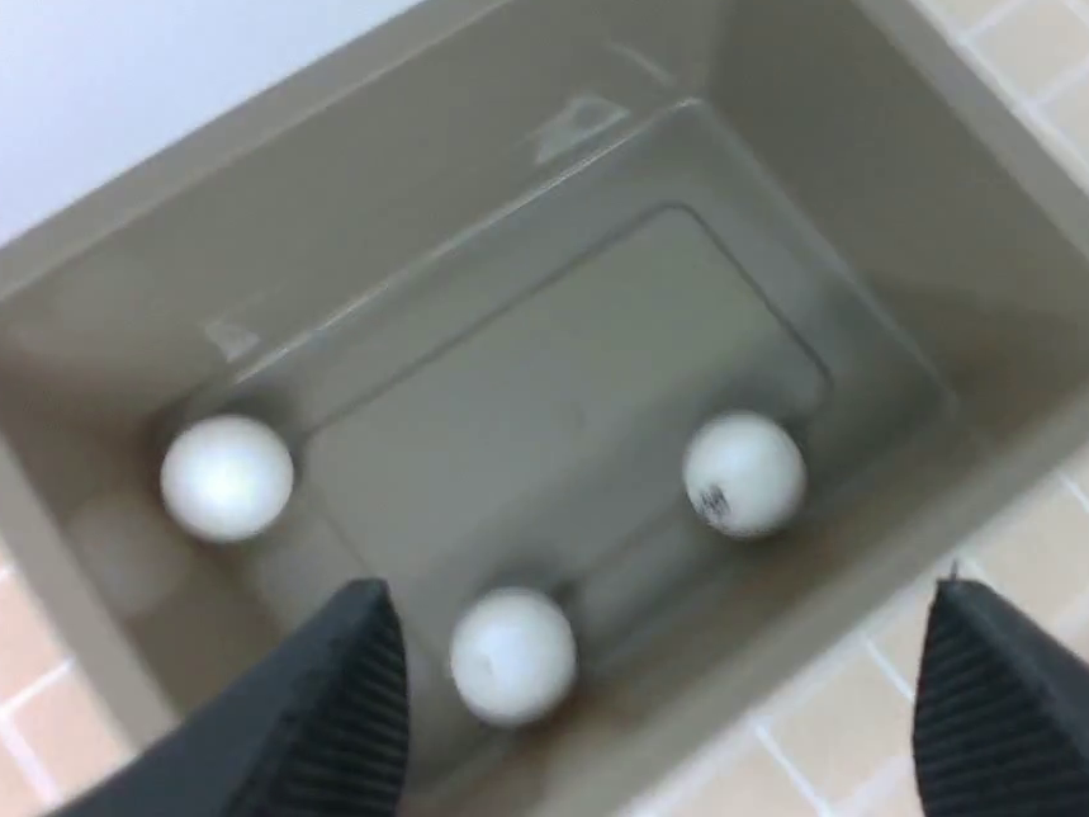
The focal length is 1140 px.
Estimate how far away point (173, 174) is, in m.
0.322
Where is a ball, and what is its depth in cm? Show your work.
Position in the image: (228, 463)
Endpoints: (227, 416), (227, 541)
Size in pixels = 541 - 416 = 125 px
Actual size: about 3.9 cm
Depth = focal length * actual size / size in pixels = 1140 * 3.9 / 125 = 35.6 cm
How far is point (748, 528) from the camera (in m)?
0.369
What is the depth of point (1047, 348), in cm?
36.5
